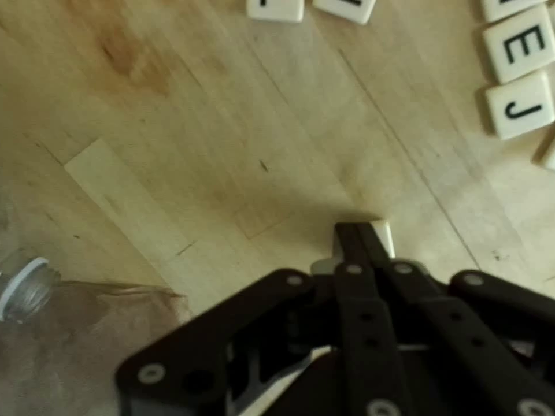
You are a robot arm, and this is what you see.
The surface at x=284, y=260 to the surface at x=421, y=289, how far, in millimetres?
78 millimetres
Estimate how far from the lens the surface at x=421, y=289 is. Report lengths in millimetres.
116 millimetres
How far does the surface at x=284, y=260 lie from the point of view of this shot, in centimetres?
18.6 centimetres
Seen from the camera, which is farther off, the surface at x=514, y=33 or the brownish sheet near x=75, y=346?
the brownish sheet near x=75, y=346
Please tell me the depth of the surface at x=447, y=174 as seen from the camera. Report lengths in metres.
0.162 metres
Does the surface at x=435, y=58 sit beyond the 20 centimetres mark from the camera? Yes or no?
no
